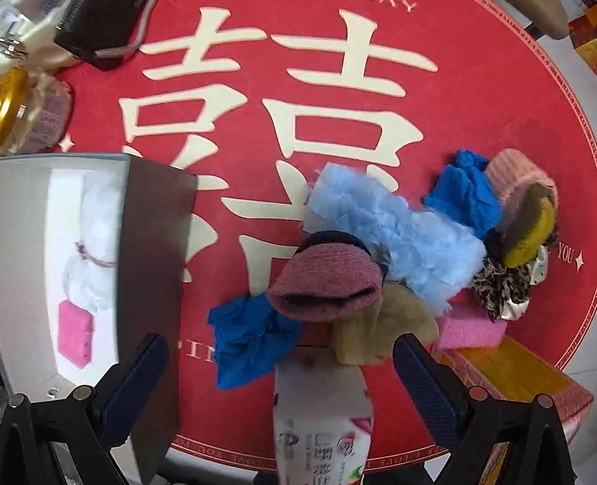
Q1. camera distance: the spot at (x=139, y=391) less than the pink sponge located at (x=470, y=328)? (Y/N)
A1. Y

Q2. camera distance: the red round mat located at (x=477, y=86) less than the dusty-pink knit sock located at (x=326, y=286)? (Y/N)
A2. N

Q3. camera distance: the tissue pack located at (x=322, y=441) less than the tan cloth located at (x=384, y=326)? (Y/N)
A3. Y

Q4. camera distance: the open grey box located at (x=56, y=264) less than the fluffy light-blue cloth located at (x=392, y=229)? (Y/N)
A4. N

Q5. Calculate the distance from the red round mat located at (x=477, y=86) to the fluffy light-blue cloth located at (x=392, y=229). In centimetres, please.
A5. 19.0 centimetres or so.

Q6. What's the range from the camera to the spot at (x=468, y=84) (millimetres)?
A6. Approximately 197 millimetres.

